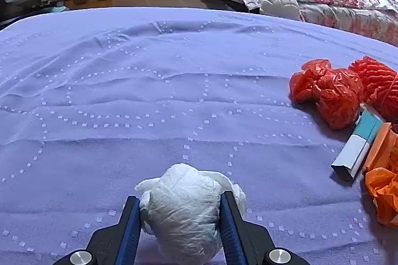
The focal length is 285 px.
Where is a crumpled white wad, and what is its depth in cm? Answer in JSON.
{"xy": [182, 225], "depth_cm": 10.6}
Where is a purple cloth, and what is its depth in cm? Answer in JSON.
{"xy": [36, 110], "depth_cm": 23.1}
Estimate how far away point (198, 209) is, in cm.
10.8
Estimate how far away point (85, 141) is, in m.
0.20
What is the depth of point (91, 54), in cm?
31.0
